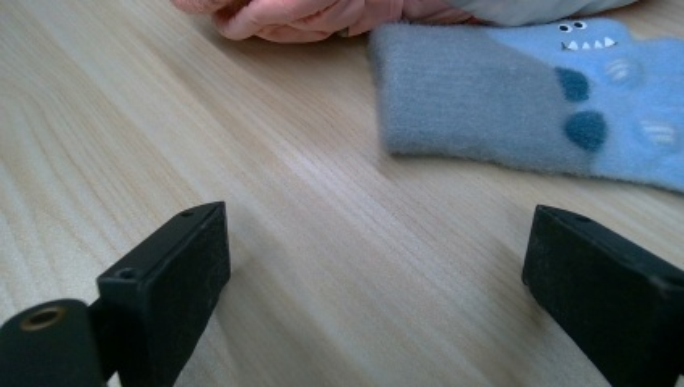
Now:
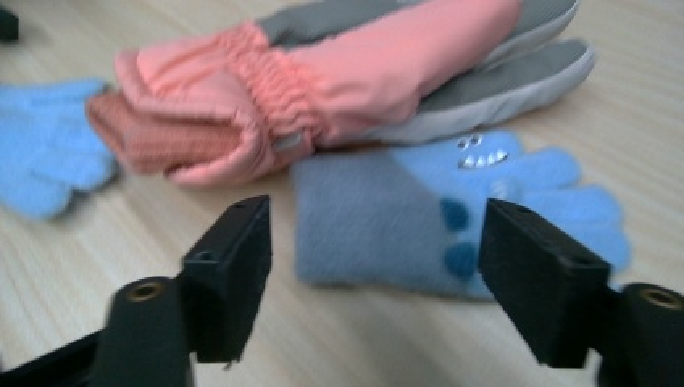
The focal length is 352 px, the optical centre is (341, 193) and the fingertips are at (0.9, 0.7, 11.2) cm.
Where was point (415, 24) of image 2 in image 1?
out of view
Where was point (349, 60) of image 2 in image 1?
out of view
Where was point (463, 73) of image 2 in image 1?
out of view
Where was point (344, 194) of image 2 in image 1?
[440, 55]
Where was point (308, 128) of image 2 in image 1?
out of view
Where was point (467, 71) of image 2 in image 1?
out of view
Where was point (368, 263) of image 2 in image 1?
[473, 127]
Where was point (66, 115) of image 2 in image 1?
out of view
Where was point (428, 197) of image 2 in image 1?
[539, 65]
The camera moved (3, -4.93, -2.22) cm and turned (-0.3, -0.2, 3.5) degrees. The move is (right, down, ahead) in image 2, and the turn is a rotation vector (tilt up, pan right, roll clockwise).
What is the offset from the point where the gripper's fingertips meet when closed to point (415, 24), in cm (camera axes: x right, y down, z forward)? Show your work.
Same point in image 1: out of view, so can't triangulate
Estimated depth ≈ 13.8 cm
Right of the camera = (x - centre x) × depth / focal length = (415 - 341) × 13.8 / 352 = 2.9 cm
Down from the camera = (y - centre y) × depth / focal length = (24 - 193) × 13.8 / 352 = -6.6 cm
From the fingertips = (right, down, depth) - fingertips = (2.9, -6.6, 13.8) - (0.9, 0.7, 11.2) = (2.0, -7.3, 2.6) cm
Would the fingertips close on that exact spot? no
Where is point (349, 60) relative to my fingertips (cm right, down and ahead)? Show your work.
Same point in image 1: out of view, so can't triangulate
Estimated depth ≈ 13.4 cm
Right of the camera = (x - centre x) × depth / focal length = (349 - 341) × 13.4 / 352 = 0.3 cm
Down from the camera = (y - centre y) × depth / focal length = (60 - 193) × 13.4 / 352 = -5.1 cm
From the fingertips = (right, down, depth) - fingertips = (0.3, -5.1, 13.4) - (0.9, 0.7, 11.2) = (-0.6, -5.8, 2.2) cm
Would the fingertips close on that exact spot? no
